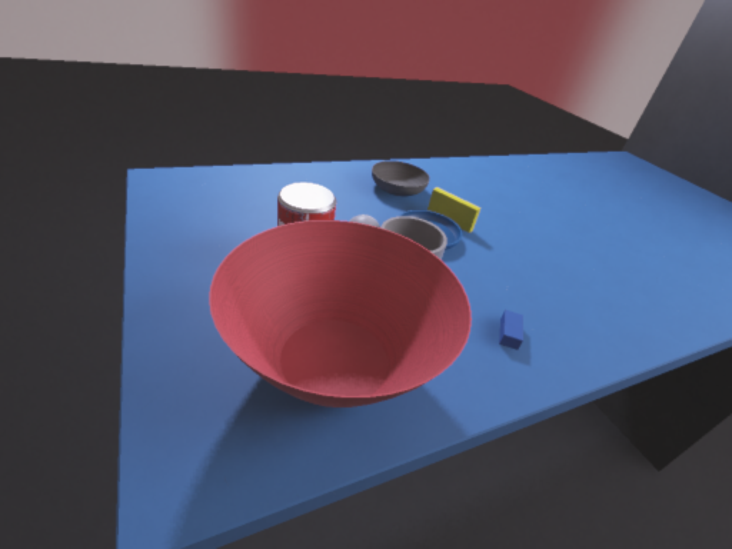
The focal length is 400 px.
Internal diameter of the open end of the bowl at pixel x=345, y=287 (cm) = 24
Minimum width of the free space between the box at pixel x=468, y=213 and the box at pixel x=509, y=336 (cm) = 21
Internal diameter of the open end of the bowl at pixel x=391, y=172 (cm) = 11
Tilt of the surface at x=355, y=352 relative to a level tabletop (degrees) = 0
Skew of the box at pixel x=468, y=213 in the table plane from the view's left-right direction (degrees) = 41
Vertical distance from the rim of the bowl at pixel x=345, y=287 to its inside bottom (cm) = 10
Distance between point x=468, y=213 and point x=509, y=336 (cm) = 27
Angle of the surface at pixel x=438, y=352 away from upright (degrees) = 29
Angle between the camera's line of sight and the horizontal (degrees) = 38
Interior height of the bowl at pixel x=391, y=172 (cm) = 3
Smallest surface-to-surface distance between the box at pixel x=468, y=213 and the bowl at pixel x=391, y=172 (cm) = 3
